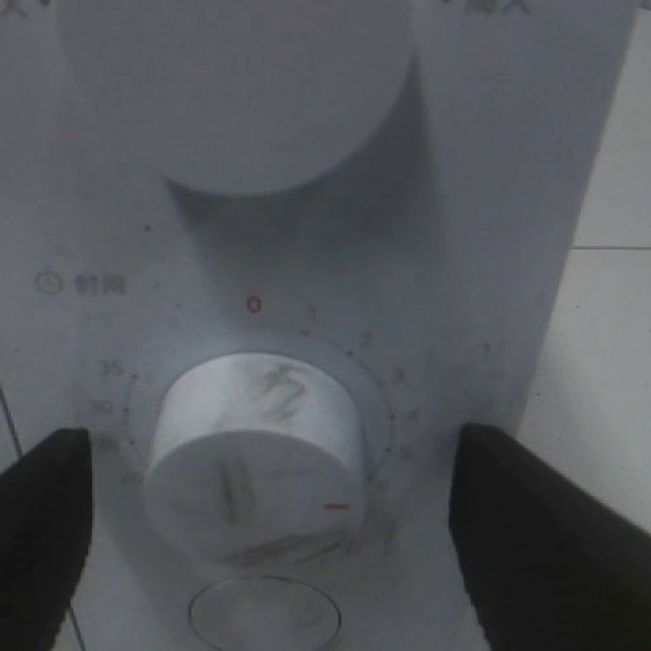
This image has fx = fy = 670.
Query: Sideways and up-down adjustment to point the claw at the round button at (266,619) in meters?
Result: 0.001 metres left and 0.054 metres down
